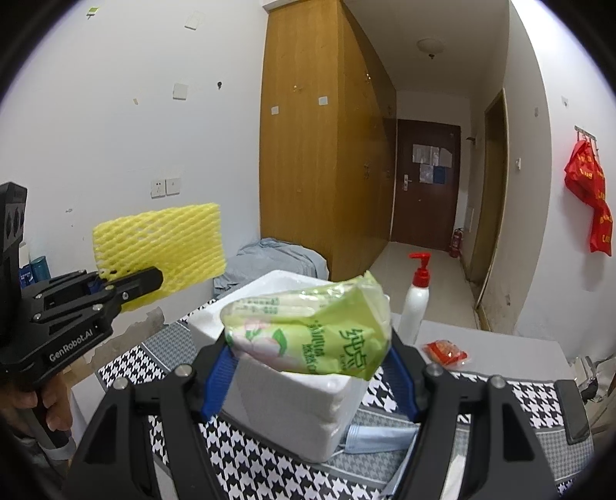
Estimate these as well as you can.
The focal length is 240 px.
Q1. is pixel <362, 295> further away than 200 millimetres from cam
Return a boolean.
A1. False

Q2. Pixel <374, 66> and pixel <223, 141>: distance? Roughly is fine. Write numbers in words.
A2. One thousand eight hundred seventeen millimetres.

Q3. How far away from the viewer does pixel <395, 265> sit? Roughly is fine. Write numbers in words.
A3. Two thousand eight hundred two millimetres.

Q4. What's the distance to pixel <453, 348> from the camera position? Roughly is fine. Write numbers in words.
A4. Three hundred fifty-six millimetres.

